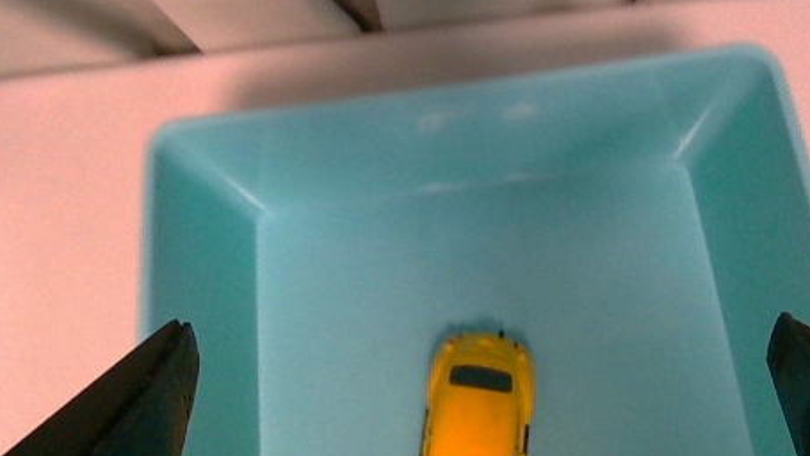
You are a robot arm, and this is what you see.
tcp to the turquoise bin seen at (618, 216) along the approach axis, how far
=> 22.0cm
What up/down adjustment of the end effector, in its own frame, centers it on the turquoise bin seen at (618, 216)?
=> down by 12.5cm
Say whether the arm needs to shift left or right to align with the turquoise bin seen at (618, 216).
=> right
